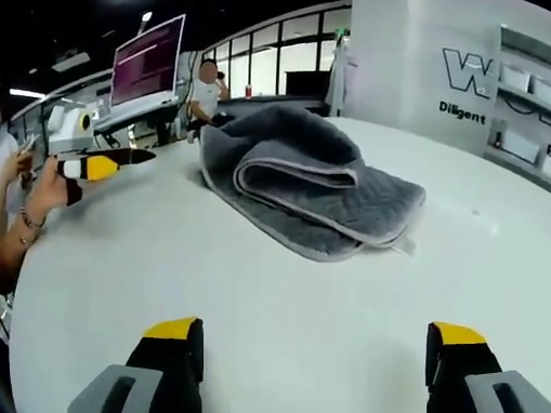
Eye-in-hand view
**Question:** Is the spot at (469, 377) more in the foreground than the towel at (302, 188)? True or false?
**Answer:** true

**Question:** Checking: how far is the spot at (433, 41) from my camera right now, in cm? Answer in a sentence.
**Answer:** Relative to the camera, the spot at (433, 41) sits at a depth of 147.8 cm.

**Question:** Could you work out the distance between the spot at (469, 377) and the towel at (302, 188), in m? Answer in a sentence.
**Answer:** A straight line from the spot at (469, 377) to the towel at (302, 188) would be 0.231 m long.

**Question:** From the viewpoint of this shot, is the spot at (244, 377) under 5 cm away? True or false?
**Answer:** false

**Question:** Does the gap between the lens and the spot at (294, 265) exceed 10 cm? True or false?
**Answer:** true

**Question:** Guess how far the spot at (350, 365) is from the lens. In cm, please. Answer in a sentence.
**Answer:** The spot at (350, 365) appears at a camera distance of 10.4 cm.

